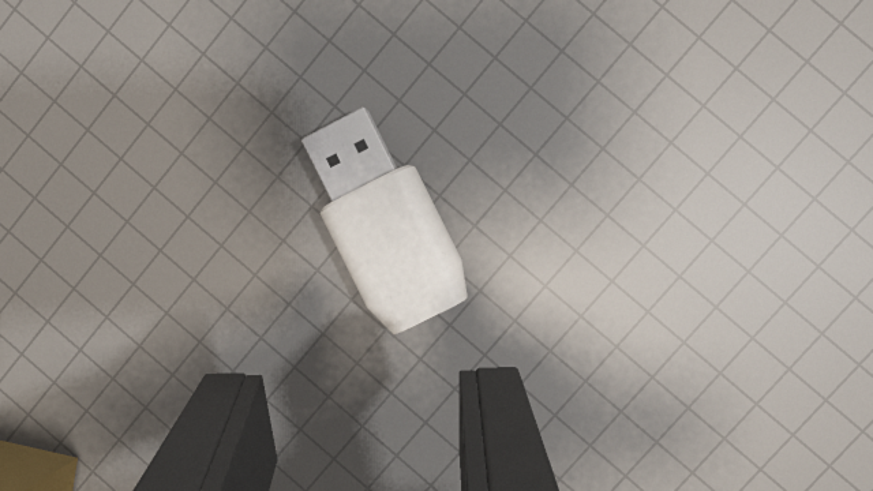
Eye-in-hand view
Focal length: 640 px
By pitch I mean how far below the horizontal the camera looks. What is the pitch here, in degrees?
~85 deg
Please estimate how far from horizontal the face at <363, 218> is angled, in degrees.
~0 deg
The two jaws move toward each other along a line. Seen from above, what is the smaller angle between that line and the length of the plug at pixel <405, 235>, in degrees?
~65 deg
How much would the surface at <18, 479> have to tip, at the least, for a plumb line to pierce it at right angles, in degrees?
~90 deg
